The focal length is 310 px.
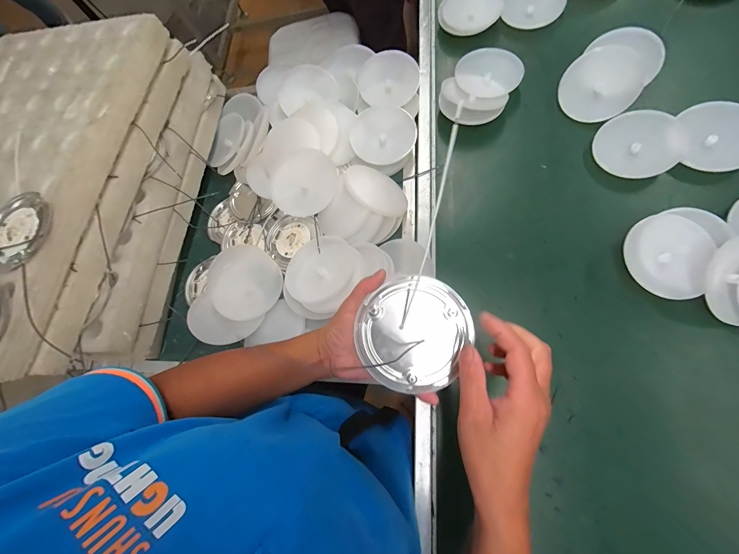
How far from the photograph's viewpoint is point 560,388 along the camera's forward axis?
412 millimetres

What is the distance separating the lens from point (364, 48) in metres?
0.617

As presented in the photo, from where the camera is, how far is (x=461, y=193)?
1.677ft

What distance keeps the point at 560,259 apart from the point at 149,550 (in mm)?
528

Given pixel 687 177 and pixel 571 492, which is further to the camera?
pixel 687 177

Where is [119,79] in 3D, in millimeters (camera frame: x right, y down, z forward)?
(-358, -283, 446)

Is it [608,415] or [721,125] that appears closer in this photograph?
[608,415]

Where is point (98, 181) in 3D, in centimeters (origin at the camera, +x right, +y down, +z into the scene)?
(-37.6, -13.2, 43.2)

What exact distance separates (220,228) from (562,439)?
2.049ft

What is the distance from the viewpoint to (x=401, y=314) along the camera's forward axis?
300 millimetres

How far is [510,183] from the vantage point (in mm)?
513

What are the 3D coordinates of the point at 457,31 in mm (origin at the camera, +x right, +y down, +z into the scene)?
(171, -480, 609)

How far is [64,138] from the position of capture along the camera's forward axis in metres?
0.436

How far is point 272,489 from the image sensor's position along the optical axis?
0.652 ft

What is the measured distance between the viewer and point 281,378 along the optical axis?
32.0cm

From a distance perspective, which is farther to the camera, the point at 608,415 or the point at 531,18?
the point at 531,18

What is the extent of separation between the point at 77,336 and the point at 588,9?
3.295 ft

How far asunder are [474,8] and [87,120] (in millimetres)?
686

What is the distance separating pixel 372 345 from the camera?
302mm

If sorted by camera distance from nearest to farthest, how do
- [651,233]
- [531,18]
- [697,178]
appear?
[651,233]
[697,178]
[531,18]

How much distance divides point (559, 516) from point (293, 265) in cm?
47.6

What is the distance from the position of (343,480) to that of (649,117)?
0.646 metres

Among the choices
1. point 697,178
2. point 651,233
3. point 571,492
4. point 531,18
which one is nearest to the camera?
point 571,492
